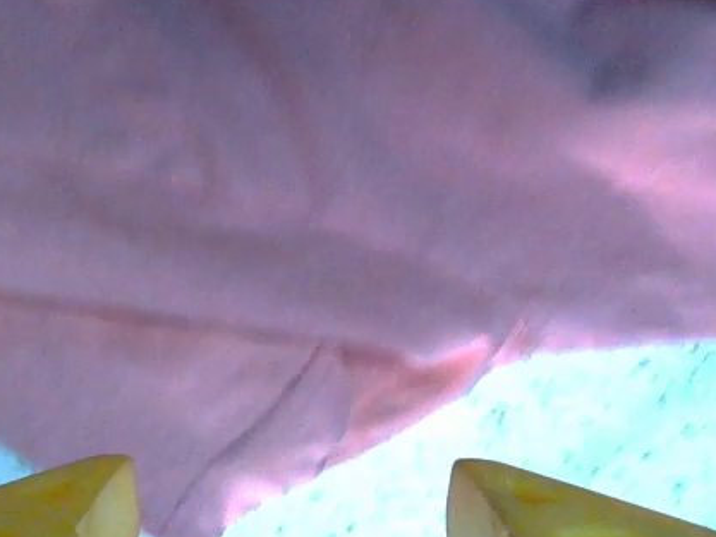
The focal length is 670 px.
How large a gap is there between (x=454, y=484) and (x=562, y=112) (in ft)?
0.448

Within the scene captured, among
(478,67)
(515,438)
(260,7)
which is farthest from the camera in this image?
(515,438)

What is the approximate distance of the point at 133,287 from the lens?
0.578ft

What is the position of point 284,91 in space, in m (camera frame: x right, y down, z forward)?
(-0.019, -0.046, 0.171)

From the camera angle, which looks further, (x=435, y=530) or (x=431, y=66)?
(x=435, y=530)

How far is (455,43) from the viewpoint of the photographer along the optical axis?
0.181 meters

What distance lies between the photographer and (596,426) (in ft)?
0.803

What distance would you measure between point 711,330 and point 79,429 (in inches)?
8.33

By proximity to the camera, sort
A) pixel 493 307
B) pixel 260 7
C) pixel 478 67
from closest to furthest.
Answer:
pixel 260 7
pixel 478 67
pixel 493 307

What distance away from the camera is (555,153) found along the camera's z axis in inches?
7.95

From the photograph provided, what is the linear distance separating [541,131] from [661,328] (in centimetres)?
8.7

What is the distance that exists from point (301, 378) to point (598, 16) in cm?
13.3

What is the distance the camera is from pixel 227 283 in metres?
0.184

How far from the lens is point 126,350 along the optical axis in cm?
18.2

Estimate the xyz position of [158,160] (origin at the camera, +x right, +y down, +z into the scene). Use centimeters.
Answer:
(-5.1, -2.8, 16.7)

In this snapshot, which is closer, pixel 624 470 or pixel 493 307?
pixel 493 307

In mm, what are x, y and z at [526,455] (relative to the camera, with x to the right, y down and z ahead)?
(57, 64, 240)

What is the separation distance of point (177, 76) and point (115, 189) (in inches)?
1.30

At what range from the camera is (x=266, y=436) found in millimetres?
205

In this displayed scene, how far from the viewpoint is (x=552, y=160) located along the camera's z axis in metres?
0.202

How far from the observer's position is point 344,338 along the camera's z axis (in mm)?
201

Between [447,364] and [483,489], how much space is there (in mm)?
136
